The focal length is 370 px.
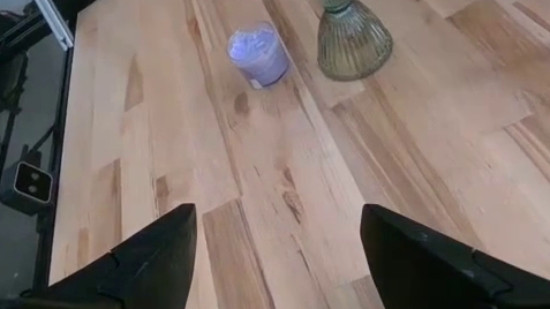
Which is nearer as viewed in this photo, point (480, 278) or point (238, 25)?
point (480, 278)

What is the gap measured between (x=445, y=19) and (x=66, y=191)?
437 millimetres

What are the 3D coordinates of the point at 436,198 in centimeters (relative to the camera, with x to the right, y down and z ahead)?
(10.9, 3.0, 26.0)

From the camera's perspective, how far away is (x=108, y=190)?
1.295ft

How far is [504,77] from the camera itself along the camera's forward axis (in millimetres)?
285

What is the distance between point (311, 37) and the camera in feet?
1.28

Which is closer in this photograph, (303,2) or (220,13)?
(303,2)

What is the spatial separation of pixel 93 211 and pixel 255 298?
21.9cm

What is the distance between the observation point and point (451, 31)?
0.33 meters

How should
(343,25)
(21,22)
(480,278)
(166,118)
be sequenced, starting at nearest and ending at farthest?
(480,278), (343,25), (166,118), (21,22)

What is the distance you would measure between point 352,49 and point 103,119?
32.7 cm

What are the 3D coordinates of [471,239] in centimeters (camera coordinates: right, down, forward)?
(12.2, 5.3, 23.9)

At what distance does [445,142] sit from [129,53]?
1.440ft

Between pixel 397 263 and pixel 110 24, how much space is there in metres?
0.64

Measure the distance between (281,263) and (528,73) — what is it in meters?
0.23

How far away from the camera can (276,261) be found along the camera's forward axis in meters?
0.28

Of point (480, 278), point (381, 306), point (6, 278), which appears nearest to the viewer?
point (480, 278)

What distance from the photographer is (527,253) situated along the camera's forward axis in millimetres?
225

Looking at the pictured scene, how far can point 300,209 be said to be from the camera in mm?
296

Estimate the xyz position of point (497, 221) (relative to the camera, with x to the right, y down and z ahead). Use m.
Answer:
(0.138, 0.042, 0.239)

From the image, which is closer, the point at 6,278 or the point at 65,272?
the point at 65,272

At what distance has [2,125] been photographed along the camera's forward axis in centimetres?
250.3

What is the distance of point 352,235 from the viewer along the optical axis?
0.27 metres
